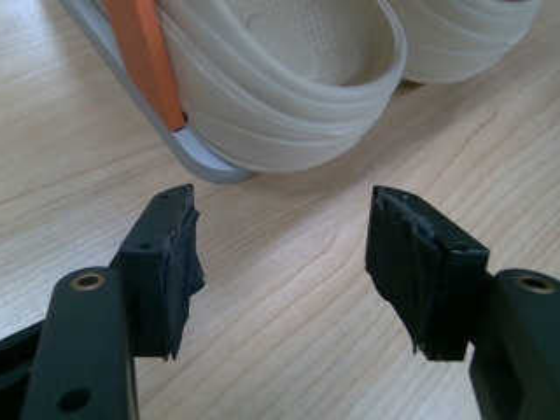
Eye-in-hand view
Euclidean the surface at (489, 42)–the surface at (324, 72) (millimetres) = 98
Euclidean the surface at (2, 305)–the surface at (112, 315) (millimetres) = 100
Euclidean the surface at (25, 315)–the surface at (287, 165) (millimetres) = 112
the surface at (112, 315) camera distance (millimetres) = 59
